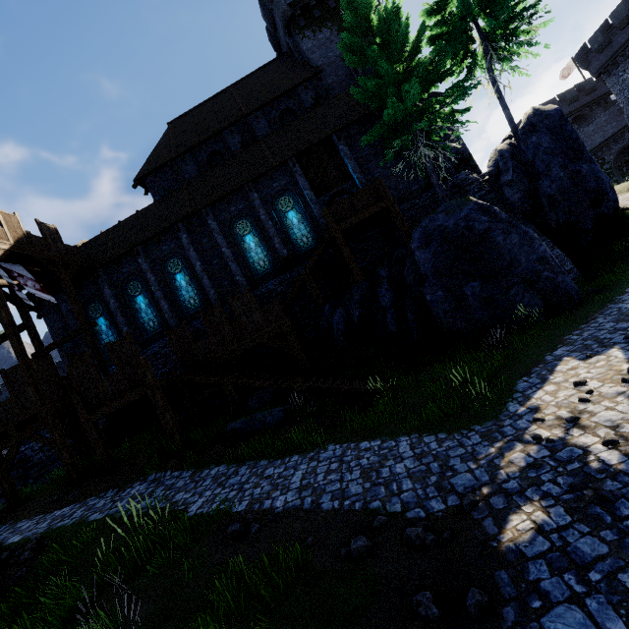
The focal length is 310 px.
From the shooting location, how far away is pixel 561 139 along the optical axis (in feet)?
50.5

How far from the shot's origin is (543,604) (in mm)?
3359

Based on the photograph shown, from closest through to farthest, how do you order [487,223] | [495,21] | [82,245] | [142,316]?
[487,223] → [495,21] → [142,316] → [82,245]

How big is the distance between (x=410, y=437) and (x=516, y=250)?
942 centimetres

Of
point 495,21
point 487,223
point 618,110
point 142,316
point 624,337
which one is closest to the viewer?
point 624,337

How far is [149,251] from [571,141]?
24.1 m

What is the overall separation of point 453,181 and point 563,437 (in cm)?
1591

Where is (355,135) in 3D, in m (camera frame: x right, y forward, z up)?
(2.44, 18.83, 10.74)

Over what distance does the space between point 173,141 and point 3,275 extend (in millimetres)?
15424

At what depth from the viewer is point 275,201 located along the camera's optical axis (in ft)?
63.3

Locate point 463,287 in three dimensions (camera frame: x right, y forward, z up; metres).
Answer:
(6.60, 13.94, 1.20)

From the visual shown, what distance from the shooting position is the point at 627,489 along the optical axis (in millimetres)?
4125

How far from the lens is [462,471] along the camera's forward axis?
609 cm

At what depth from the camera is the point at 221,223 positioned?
19.5 meters

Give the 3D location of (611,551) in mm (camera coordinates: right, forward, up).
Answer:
(3327, 3520, -2656)

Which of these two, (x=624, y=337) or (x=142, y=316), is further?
(x=142, y=316)

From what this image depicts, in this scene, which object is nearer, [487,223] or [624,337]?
[624,337]

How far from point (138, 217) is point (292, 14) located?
17925 millimetres

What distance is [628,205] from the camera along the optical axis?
55.9ft

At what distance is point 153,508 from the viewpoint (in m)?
8.90

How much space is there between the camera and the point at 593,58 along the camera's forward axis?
32.1 meters

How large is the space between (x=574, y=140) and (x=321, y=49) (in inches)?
681

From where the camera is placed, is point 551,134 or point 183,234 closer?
point 551,134
